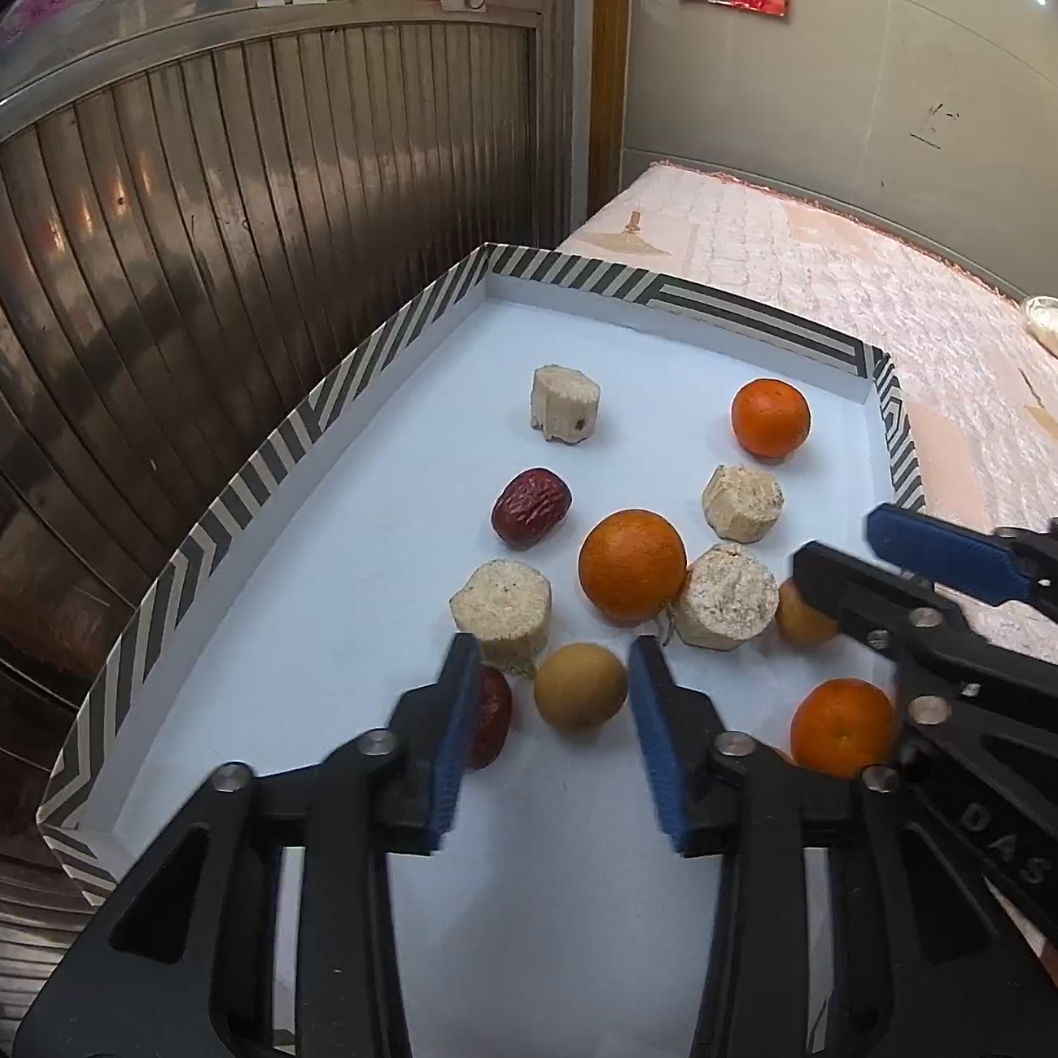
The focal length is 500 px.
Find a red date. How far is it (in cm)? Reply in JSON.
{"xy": [533, 501], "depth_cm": 16.1}
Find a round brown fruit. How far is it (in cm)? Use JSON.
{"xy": [583, 677], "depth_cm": 11.7}
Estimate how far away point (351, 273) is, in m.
0.33
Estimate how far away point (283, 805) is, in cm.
6.5
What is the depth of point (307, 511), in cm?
17.7
